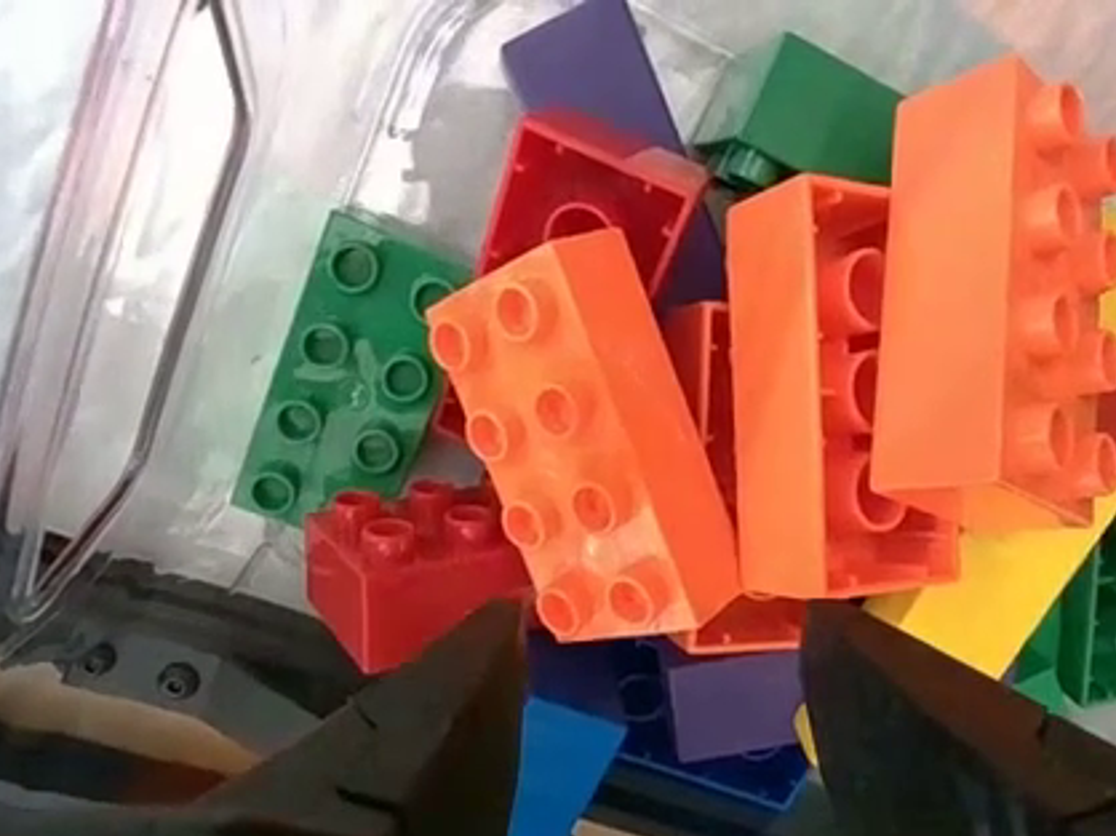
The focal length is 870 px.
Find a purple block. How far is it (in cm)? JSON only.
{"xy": [578, 65], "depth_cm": 16.1}
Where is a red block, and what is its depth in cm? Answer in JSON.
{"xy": [409, 559], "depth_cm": 14.8}
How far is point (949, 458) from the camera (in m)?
0.118
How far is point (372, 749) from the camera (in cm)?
6.7
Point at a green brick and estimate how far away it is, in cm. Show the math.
Position in the image: (356, 383)
Edge pixels: (283, 353), (432, 404)
Span in the image = sqrt((432 - 283)^2 + (404 - 353)^2) = 157 px
Actual span: about 3.0 cm
Depth = focal length * actual span / span in the image = 870 * 3.0 / 157 = 16.6 cm
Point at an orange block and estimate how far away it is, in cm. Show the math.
Position in the image: (545, 343)
Edge pixels: (515, 260), (655, 630)
Span in the image = sqrt((655 - 515)^2 + (630 - 260)^2) = 396 px
Actual span: about 5.7 cm
Depth = focal length * actual span / span in the image = 870 * 5.7 / 396 = 12.5 cm
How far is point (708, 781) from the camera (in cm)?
20.8
